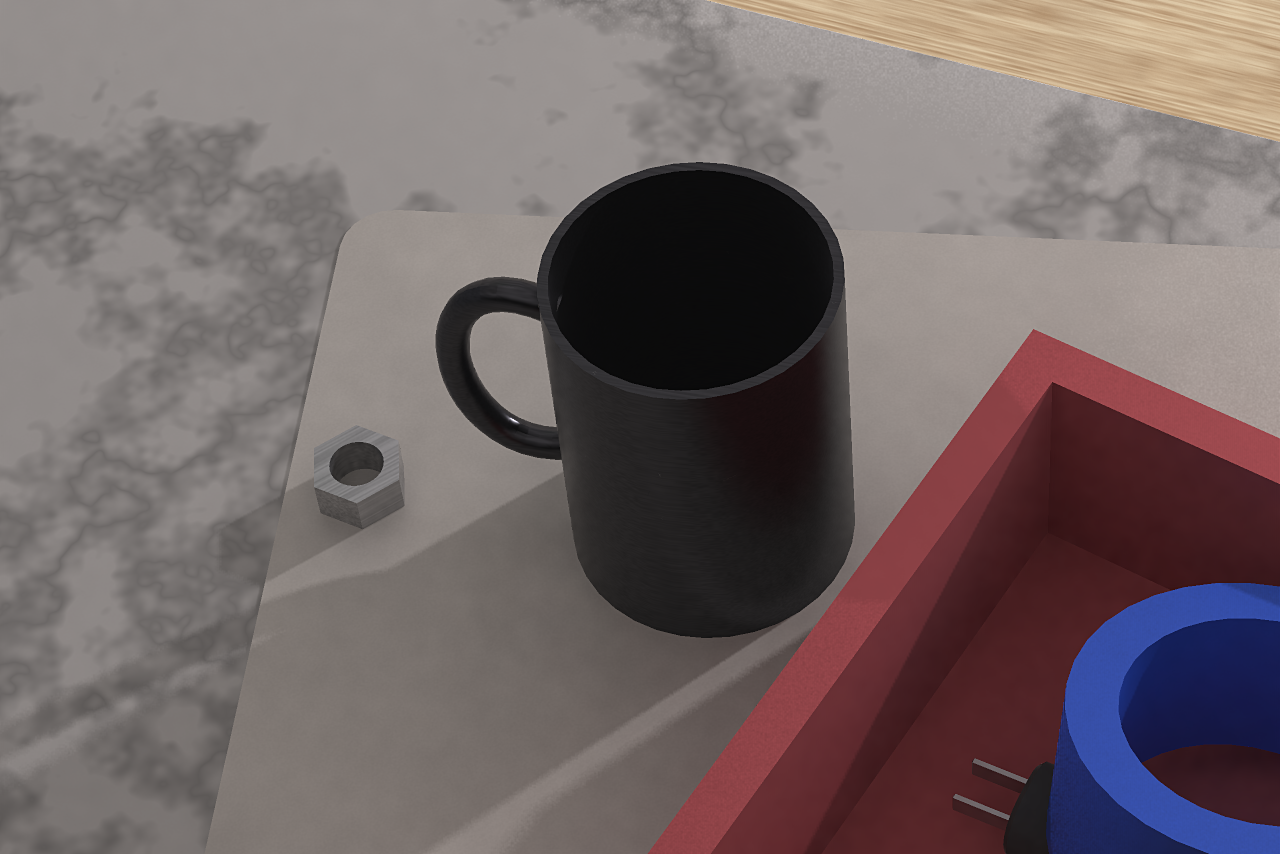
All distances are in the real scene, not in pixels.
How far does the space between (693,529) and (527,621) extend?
7.6cm

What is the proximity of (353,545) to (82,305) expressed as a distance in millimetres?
136

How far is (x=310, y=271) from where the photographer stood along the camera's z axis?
113.5 centimetres

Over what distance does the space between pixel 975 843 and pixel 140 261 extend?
34.3 centimetres

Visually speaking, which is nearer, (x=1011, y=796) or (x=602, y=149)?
(x=1011, y=796)

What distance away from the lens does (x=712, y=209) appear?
3.312 feet

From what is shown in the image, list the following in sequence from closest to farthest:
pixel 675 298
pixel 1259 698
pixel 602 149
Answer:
pixel 1259 698 → pixel 675 298 → pixel 602 149

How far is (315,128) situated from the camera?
1.173m

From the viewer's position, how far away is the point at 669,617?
1033 mm

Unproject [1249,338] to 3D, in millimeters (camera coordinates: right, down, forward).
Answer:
(187, -27, 1090)

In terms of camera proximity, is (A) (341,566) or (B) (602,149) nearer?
(A) (341,566)

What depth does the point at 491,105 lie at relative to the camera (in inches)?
46.20

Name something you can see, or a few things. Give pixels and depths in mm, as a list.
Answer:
- nut (349, 459): 1079 mm

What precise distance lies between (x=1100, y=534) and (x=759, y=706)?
14.9cm

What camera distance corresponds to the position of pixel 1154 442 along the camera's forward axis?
98.3 centimetres

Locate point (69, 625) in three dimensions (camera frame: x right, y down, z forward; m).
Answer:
(-0.170, 0.059, 1.058)

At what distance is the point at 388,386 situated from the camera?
1.103 m

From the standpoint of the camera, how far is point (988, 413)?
98.6 cm
